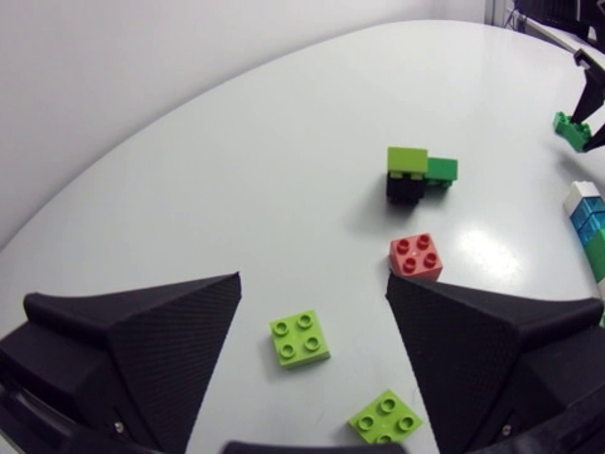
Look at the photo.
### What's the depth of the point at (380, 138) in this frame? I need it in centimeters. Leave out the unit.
30.8

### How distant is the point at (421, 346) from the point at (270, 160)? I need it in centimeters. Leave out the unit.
27.2

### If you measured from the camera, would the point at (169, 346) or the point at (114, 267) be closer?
point at (169, 346)

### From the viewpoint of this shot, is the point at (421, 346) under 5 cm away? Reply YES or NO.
NO.

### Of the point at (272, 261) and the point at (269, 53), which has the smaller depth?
point at (272, 261)

